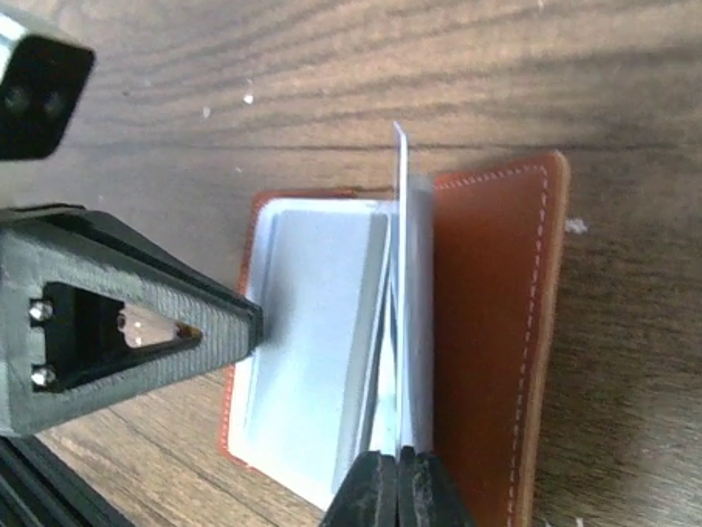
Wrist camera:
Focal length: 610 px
Query: Which is further into the scene, point 693,264 or point 461,5?
Result: Point 461,5.
Query: Under 60 cm from the camera, point 203,462? Write 1 for yes and 0 for no.
Result: 1
Query: Tell me the distance between the camera and point 588,354.
Result: 14.4 cm.
Query: Distance from point 461,5 to point 588,354?
Result: 11.2 cm.
Query: which one is more distant point 560,146 or point 330,433
Result: Point 330,433.
Query: distance camera point 68,53
Result: 19.6 cm.
